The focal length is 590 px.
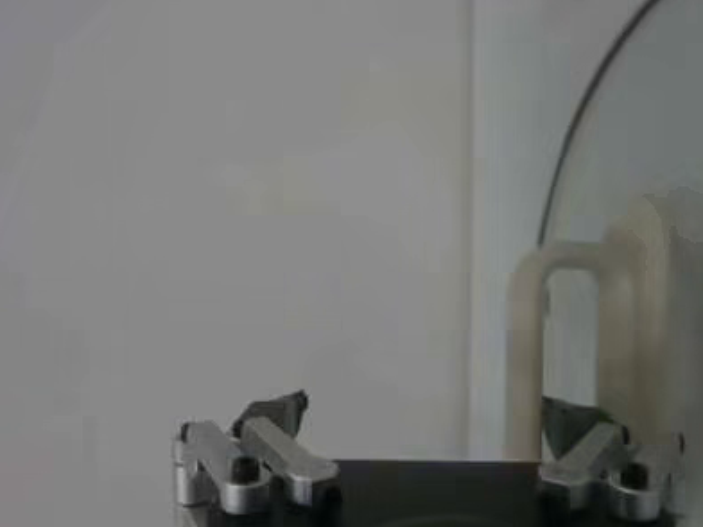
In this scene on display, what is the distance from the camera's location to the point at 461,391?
0.463 meters

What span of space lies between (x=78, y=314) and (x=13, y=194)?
0.337 ft

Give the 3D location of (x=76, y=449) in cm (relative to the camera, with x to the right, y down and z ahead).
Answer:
(-20.9, 14.2, 46.7)

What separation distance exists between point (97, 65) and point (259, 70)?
4.82 inches

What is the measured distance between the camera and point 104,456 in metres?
0.467

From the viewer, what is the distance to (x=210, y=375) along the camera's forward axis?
0.468m

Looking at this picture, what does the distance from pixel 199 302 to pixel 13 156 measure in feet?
0.582

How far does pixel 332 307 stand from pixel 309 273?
32 mm

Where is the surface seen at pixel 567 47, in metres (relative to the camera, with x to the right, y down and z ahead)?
(0.108, -0.108, 0.288)

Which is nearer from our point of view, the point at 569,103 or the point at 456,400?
the point at 569,103

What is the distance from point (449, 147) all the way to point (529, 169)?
5.19 inches

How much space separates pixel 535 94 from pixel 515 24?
0.061 meters

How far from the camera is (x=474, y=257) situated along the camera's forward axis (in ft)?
1.485

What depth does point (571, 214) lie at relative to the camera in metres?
0.288

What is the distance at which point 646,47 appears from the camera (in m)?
0.213

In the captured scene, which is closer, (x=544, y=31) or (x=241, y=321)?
(x=544, y=31)

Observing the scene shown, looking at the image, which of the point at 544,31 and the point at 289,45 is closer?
the point at 544,31

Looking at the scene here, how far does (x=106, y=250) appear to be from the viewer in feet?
1.536

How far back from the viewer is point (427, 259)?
1.532 feet

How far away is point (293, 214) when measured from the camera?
1.540 feet

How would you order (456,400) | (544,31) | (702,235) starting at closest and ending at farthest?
(702,235), (544,31), (456,400)

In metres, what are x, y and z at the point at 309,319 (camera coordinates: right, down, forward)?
(-0.032, 0.044, 0.468)

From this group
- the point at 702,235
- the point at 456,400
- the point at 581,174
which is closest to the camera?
the point at 702,235
